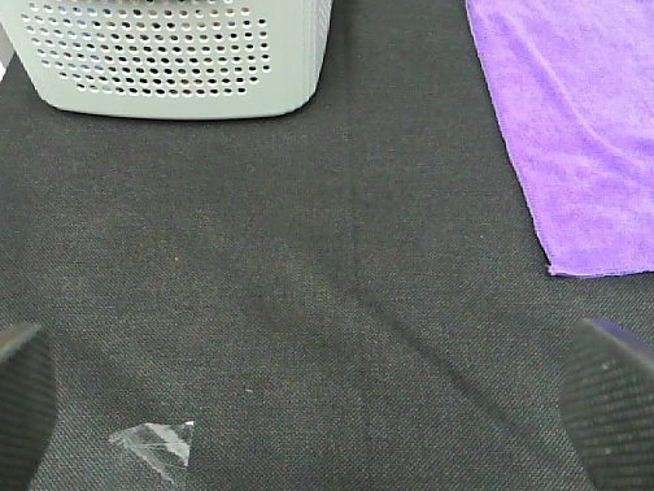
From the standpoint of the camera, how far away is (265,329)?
39.9 cm

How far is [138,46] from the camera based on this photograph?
439 mm

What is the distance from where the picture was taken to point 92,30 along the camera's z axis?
42.9cm

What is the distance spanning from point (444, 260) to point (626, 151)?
17.5cm

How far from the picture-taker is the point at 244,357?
38.8 centimetres

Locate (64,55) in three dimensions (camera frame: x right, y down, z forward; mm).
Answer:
(-189, -136, 449)

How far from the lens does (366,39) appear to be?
563mm

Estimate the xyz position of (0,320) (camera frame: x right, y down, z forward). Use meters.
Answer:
(-0.204, 0.046, 0.402)

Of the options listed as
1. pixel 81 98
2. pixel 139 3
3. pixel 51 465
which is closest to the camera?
pixel 51 465

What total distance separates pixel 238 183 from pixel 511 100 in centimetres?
23.2

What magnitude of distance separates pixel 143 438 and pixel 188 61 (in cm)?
25.4

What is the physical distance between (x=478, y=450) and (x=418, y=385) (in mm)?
46

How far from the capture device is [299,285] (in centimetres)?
41.7

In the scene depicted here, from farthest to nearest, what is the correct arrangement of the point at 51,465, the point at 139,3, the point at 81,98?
the point at 81,98 → the point at 139,3 → the point at 51,465

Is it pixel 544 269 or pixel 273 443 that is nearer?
pixel 273 443

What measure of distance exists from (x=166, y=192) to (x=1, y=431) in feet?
1.218

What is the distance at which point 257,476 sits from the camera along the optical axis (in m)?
0.350

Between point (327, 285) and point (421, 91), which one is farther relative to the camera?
point (421, 91)

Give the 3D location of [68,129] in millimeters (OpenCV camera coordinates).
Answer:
(-204, -92, 498)

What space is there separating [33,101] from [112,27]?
0.134 metres

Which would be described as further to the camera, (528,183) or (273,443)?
(528,183)

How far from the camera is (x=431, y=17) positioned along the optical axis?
582mm

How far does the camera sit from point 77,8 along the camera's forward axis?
16.29 inches
